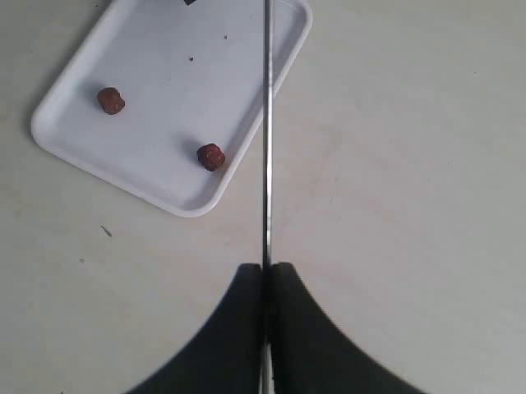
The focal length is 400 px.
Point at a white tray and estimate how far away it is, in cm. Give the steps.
Location: (185, 104)
Endpoints: (85, 41), (257, 127)
Size in pixels = √((257 - 85)² + (127 - 41)²) = 192 px
Physical size ≈ 19.4 cm
Depth = focal length × physical size / size in pixels = 400 × 19.4 / 192 = 40.4 cm
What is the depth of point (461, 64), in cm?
43.0
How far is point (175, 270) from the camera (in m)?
0.37
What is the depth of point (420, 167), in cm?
39.8
